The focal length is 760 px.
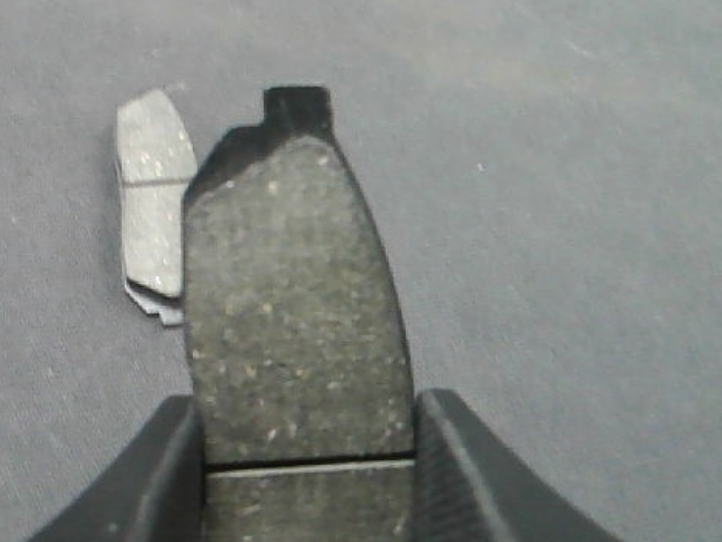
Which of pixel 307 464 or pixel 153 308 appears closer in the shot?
pixel 307 464

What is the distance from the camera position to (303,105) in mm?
124

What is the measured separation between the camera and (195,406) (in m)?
0.115

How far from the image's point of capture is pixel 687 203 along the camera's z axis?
0.394 m

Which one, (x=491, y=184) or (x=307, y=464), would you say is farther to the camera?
(x=491, y=184)

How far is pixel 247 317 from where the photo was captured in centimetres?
11.7

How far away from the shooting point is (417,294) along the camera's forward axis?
34.2cm

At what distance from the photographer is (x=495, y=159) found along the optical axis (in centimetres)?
38.1

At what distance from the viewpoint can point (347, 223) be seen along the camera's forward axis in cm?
11.9

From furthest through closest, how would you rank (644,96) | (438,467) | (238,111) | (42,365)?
(644,96) → (238,111) → (42,365) → (438,467)

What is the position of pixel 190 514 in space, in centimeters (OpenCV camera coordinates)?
(-2.4, 3.4, 10.6)

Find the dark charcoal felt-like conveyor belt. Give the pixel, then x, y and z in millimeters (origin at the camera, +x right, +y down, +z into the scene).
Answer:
(603, 149), at (123, -62, 398)

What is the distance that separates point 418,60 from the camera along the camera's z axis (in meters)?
0.400

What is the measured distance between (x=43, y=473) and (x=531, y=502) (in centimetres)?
24.0

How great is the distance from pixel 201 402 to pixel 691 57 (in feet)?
1.339

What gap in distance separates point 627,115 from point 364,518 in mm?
344

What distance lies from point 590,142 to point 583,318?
9.9 centimetres

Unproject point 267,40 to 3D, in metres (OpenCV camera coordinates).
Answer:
(-0.048, -0.117, 0.387)
